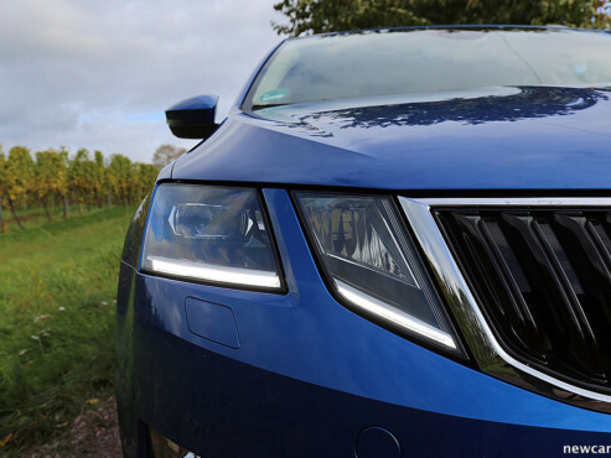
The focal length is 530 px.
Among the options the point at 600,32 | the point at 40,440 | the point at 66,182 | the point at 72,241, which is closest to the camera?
the point at 40,440

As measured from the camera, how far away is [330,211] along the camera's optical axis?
1025 mm

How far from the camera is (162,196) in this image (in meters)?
1.30

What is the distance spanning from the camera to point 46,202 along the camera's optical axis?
142 feet

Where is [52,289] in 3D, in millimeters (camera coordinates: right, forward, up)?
(-2587, 5356, -616)

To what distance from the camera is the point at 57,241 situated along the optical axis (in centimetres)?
2407

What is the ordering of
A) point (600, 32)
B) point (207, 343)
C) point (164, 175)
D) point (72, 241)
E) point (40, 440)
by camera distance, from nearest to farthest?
1. point (207, 343)
2. point (164, 175)
3. point (40, 440)
4. point (600, 32)
5. point (72, 241)

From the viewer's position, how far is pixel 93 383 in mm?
2893

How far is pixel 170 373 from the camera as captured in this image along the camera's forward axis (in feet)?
3.46

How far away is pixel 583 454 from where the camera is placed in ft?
2.62

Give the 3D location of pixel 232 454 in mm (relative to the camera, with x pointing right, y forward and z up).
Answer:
(-132, 957, -407)

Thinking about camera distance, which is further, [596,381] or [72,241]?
[72,241]

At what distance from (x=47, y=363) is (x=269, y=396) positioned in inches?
108

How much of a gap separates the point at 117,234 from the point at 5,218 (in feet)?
113

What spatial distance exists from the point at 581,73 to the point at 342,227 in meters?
1.72

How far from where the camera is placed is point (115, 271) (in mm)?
6117

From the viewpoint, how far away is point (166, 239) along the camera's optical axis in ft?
3.98

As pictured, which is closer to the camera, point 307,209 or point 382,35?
point 307,209

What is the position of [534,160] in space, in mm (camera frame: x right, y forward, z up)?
(405, 956, 122)

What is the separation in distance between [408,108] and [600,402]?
85 cm

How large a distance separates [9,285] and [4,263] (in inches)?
505

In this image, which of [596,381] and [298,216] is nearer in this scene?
[596,381]

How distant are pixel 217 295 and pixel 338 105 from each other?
0.85m
